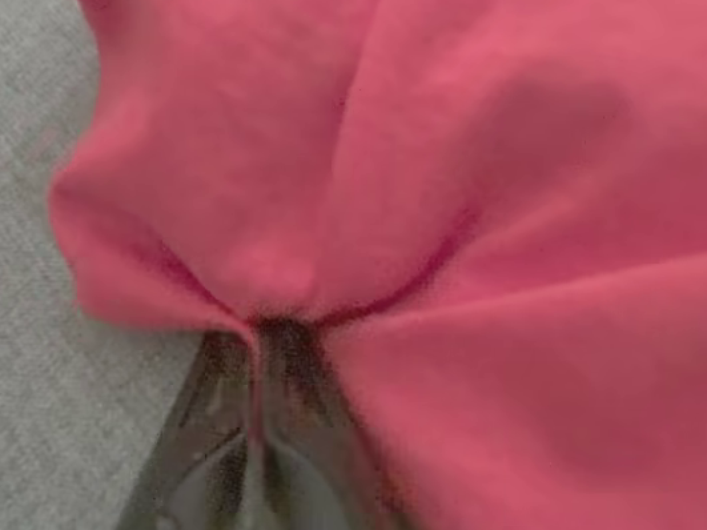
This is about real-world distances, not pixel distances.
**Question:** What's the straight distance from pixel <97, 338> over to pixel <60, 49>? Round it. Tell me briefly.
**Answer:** Estimated: 7cm.

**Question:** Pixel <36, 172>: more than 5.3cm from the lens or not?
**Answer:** yes

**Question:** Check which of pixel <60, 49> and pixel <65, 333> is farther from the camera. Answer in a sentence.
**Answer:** It's pixel <60, 49>.

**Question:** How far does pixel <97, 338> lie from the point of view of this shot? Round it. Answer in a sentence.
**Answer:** The depth is 11cm.

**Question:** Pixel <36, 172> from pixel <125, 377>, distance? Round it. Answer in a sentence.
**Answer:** It's about 5cm.

